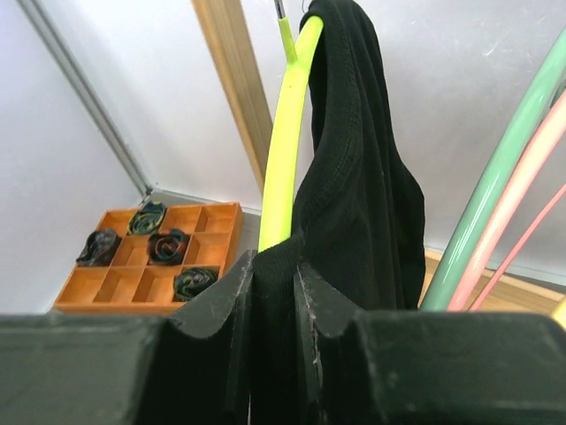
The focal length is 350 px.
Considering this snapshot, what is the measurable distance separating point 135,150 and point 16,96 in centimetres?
27.4

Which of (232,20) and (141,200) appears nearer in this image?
(232,20)

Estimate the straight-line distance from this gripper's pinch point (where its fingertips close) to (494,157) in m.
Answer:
0.12

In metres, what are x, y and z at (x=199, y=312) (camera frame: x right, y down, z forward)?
(-0.018, 0.023, 0.081)

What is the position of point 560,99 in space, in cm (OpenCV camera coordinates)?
(14.2, -5.9, 17.4)

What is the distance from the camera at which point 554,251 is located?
1.912 feet

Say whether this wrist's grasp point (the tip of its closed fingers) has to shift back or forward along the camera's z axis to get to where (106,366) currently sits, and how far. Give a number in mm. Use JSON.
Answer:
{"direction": "back", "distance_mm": 116}

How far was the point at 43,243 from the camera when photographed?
0.76 m

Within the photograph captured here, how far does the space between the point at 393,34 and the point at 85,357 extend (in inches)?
20.02

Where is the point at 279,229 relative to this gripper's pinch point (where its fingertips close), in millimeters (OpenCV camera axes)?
(3, -13, -27)

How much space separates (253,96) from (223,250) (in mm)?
435

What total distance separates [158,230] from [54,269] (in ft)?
0.88

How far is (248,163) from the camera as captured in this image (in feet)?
2.43

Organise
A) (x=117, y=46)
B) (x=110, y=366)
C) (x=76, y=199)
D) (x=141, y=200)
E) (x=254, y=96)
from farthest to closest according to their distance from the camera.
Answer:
(x=141, y=200) > (x=76, y=199) > (x=117, y=46) > (x=254, y=96) > (x=110, y=366)

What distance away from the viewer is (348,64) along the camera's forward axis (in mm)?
182

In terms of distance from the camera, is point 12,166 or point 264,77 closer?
point 264,77

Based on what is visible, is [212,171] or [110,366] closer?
[110,366]

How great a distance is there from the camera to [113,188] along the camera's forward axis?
901 mm

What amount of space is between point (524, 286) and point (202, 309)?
627mm

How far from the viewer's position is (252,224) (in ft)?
2.64

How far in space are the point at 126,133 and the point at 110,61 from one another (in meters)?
0.19

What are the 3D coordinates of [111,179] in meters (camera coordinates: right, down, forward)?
(-0.429, -0.096, 0.890)

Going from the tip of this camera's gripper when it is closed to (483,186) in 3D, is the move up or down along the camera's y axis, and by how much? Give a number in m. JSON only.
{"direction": "up", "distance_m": 0.033}

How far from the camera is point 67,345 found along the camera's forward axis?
32 mm

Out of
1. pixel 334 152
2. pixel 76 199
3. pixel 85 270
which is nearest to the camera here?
pixel 334 152

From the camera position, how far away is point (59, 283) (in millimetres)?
810

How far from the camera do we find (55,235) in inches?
30.79
